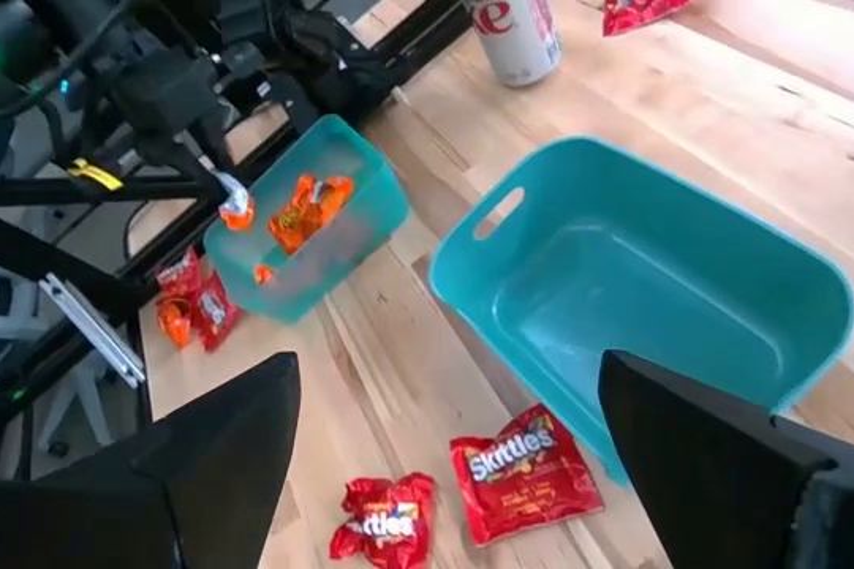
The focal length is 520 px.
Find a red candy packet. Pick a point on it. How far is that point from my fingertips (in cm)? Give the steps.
Where the fingertips would meet: at (458, 371), depth ≈ 10.9 cm
Red candy packet: at (527, 487), depth ≈ 32.1 cm
Forward = object depth - fingertip depth = 32.1 - 10.9 = 21.2 cm
Right of the fingertips ≈ 6.4 cm
Down from the fingertips ≈ 10.9 cm
Total distance = √(forward² + right² + down²) = √(21.2² + 6.4² + 10.9²) = 24.7 cm
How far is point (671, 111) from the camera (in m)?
0.41
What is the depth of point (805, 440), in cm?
6.6
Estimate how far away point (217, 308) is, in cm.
54.6
